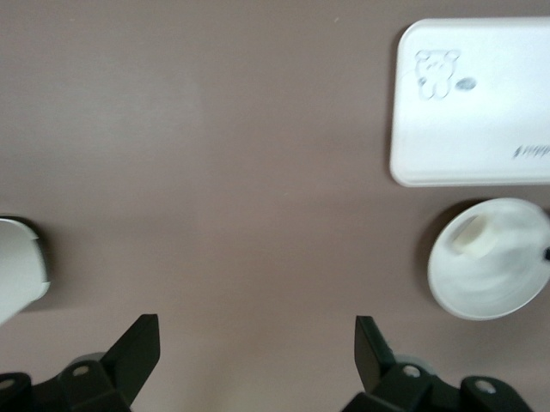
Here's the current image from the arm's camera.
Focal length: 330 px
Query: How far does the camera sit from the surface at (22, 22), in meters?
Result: Around 0.427 m.
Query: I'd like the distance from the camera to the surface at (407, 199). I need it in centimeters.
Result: Around 50.6 cm.
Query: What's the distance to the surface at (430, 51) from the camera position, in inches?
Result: Around 17.7 in.
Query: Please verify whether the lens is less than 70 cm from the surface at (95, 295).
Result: Yes.
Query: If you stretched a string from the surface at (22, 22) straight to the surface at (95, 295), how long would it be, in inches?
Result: Around 15.5 in.
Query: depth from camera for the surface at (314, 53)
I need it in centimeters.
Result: Around 44.9 cm.
